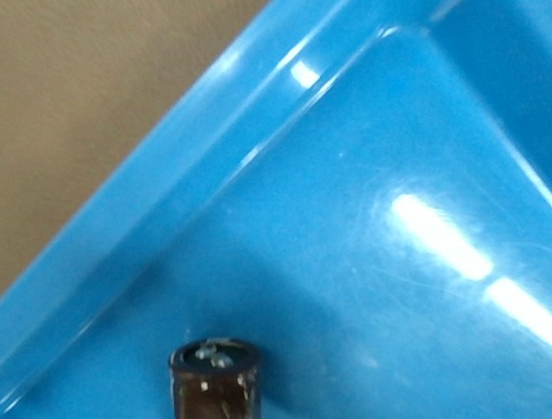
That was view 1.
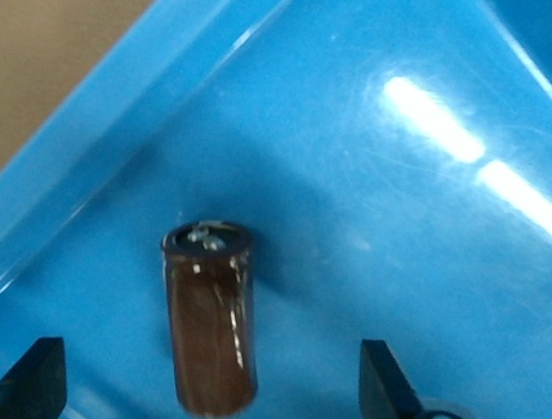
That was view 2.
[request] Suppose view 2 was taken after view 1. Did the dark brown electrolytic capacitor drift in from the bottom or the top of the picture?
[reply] the bottom
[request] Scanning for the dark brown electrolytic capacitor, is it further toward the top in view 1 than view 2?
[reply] no
